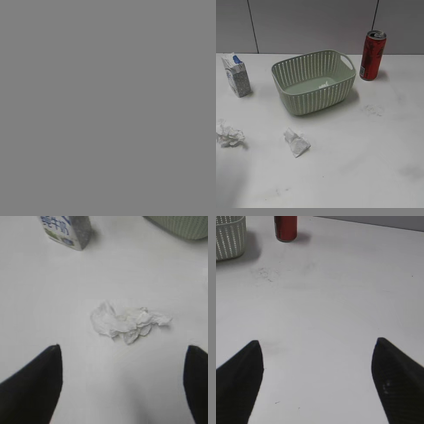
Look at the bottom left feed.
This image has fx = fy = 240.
> Robot: what's my move to the basket located at column 180, row 219 in my own frame, on all axes? Reply in plain English.
The basket located at column 180, row 219 is 0.078 m right, 0.057 m up and 0.227 m forward.
